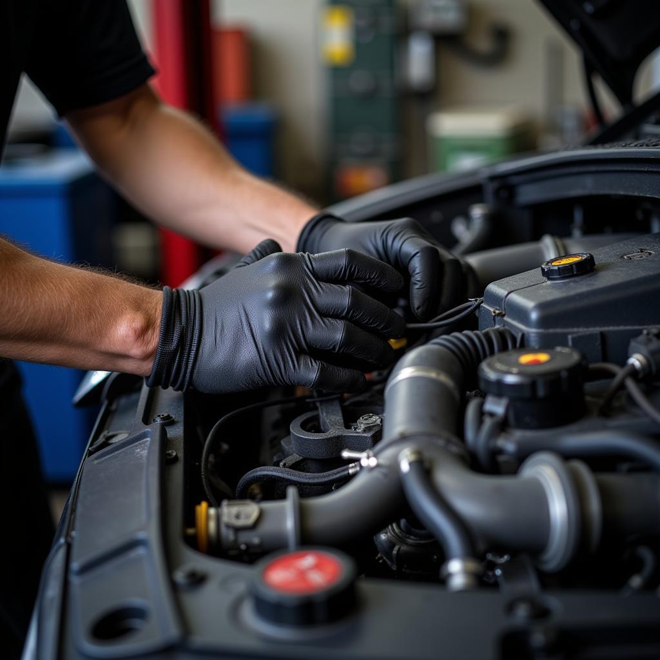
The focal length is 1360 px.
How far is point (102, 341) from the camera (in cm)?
117.0
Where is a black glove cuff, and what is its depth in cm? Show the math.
Location: (176, 339)
Opposite edges: (169, 387), (185, 291)
Apparent span = sqrt((185 - 169)^2 + (387 - 291)^2) = 97 px
Physical span: about 8.2 cm
Distance = focal length * physical span / apparent span = 1360 * 8.2 / 97 = 115.0 cm
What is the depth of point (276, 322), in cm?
111.2
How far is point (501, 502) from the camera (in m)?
0.859
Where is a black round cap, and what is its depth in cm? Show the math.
Location: (303, 586)
Opposite edges: (252, 593), (354, 581)
Apparent span = sqrt((354 - 252)^2 + (593 - 581)^2) = 103 px
Physical span: about 6.1 cm
Distance = focal length * physical span / apparent span = 1360 * 6.1 / 103 = 80.5 cm
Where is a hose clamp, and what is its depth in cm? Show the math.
Location: (556, 508)
Opposite edges: (548, 451), (564, 566)
Apparent span = sqrt((564 - 548)^2 + (566 - 451)^2) = 116 px
Physical span: about 7.2 cm
Distance = focal length * physical span / apparent span = 1360 * 7.2 / 116 = 84.4 cm
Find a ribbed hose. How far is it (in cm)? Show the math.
Location: (437, 383)
Opposite edges: (380, 443), (503, 327)
Apparent span = sqrt((503 - 380)^2 + (443 - 327)^2) = 169 px
Physical span: about 12.1 cm
Distance = focal length * physical span / apparent span = 1360 * 12.1 / 169 = 97.4 cm
